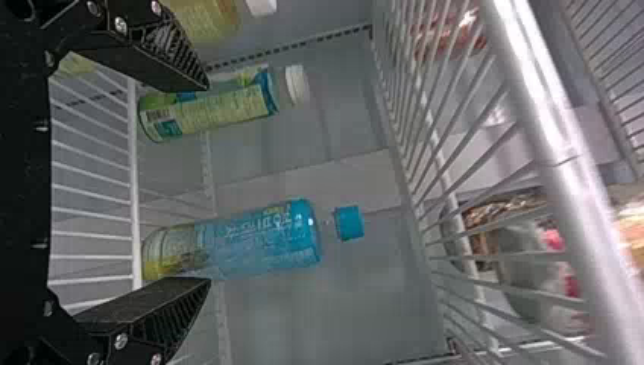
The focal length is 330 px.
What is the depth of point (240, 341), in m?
0.45
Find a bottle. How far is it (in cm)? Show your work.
Pixel: (255, 92)
Edge pixels: (139, 119), (306, 80)
Size in the image = √((306 − 139)² + (119 − 80)²) = 171 px
Physical size ≈ 17.9 cm
Distance from the camera = focal length × physical size / size in the image = 330 × 17.9 / 171 = 34.5 cm
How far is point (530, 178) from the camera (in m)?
0.44
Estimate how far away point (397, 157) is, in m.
0.46
